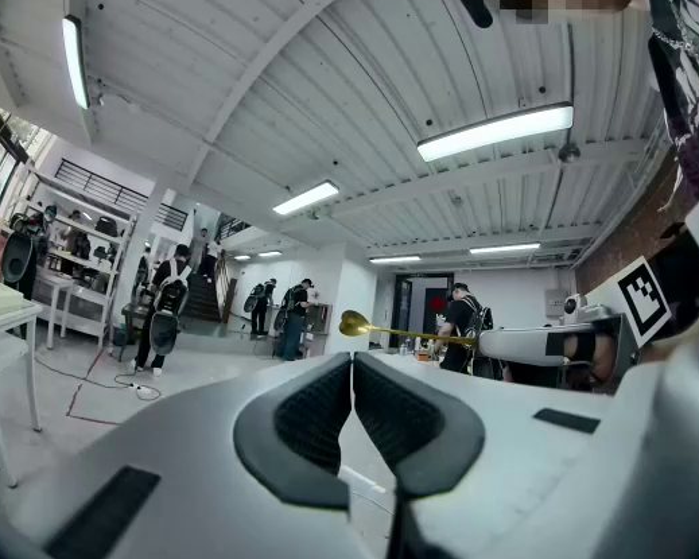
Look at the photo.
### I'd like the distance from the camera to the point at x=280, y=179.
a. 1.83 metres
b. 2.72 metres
b

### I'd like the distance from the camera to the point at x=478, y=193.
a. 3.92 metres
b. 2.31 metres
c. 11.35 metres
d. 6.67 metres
b

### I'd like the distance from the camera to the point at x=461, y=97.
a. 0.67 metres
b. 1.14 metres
b

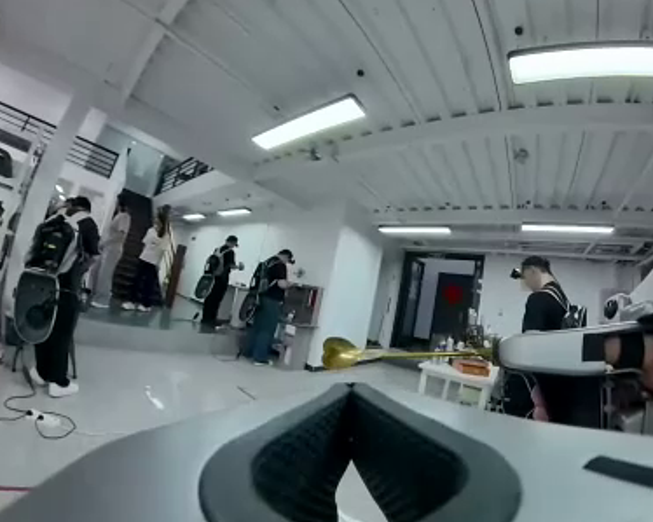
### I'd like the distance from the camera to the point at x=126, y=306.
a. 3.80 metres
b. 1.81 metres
a

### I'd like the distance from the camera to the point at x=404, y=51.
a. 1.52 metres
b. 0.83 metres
a

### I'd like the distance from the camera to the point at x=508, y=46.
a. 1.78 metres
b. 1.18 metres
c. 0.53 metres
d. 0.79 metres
b

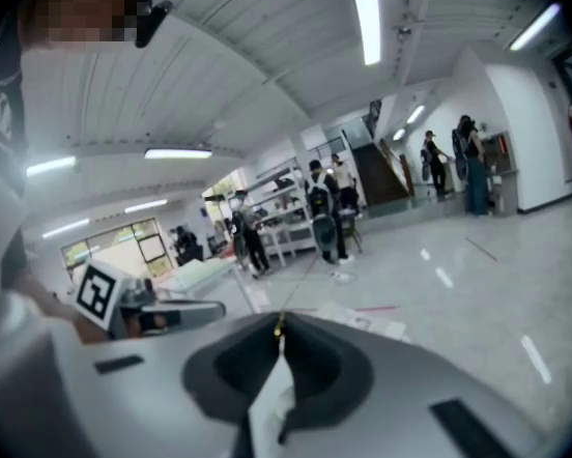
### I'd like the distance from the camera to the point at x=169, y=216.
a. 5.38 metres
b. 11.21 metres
a

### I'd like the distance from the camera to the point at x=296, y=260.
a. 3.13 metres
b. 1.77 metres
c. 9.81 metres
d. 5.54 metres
a

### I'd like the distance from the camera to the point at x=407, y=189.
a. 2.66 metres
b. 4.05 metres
b

